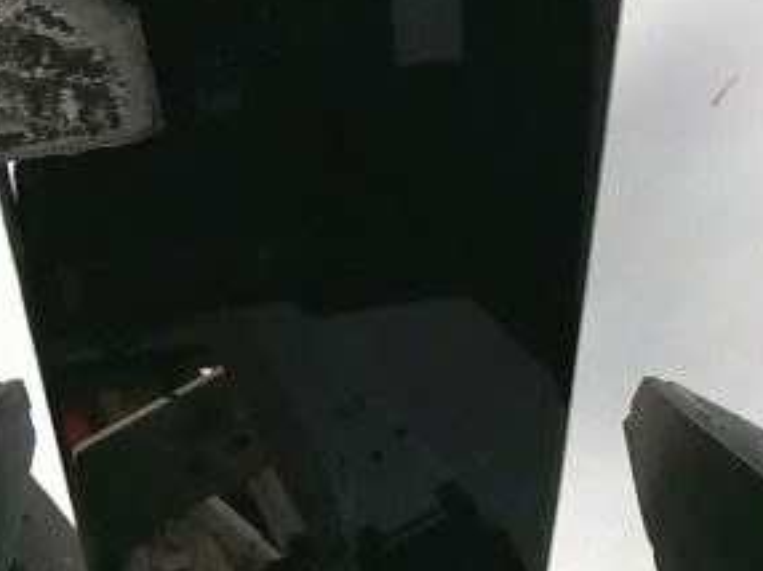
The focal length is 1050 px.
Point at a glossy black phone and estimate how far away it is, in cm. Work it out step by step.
Location: (308, 294)
Edges: (20, 263), (594, 194)
Apparent size = sqrt((594 - 20)^2 + (263 - 194)^2) = 578 px
Actual size ≈ 7.0 cm
Distance from the camera = focal length * actual size / apparent size = 1050 * 7.0 / 578 = 12.7 cm
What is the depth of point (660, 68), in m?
0.296
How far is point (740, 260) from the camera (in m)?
0.286
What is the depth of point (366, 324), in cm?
13.4
